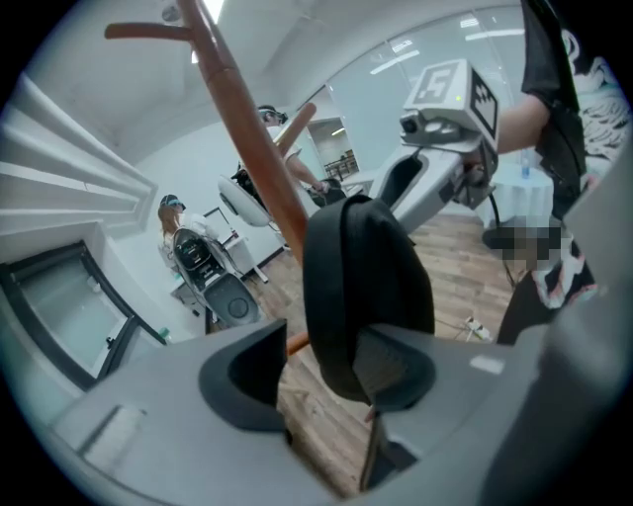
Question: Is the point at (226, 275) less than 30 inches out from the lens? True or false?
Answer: False.

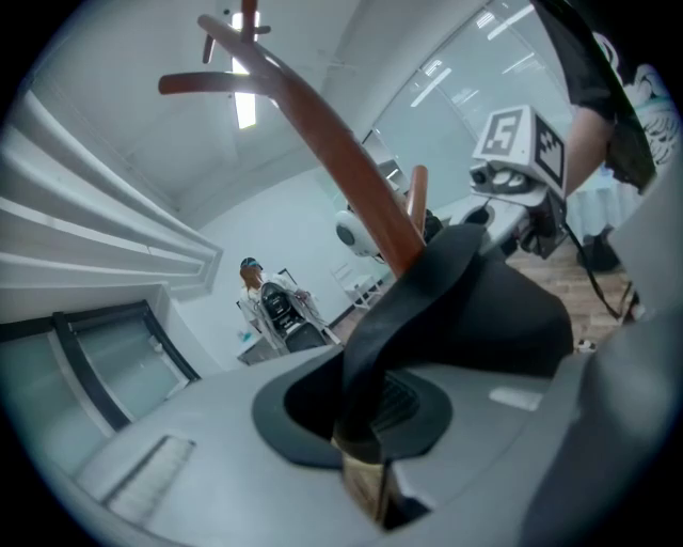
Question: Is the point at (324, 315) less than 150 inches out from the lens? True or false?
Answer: True.

